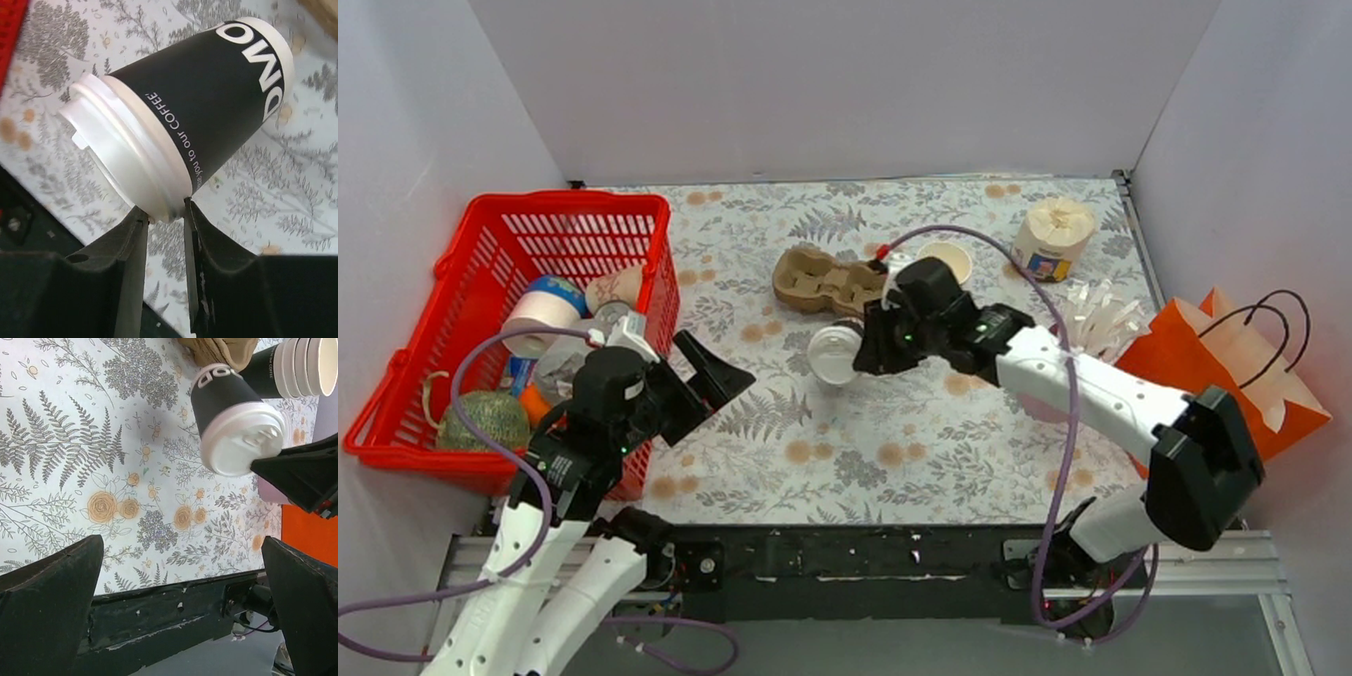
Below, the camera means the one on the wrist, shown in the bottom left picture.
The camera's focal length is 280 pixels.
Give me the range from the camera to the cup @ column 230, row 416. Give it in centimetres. 24.9
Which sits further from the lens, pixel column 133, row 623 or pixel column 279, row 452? pixel column 133, row 623
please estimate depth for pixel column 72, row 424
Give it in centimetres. 30.8
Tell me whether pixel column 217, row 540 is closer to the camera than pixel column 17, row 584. No.
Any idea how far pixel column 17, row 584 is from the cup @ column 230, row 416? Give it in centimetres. 22.2
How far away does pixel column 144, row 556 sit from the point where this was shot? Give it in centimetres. 40.2
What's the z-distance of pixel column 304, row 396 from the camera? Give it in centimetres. 40.9
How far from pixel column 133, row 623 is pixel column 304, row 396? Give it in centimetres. 42.9
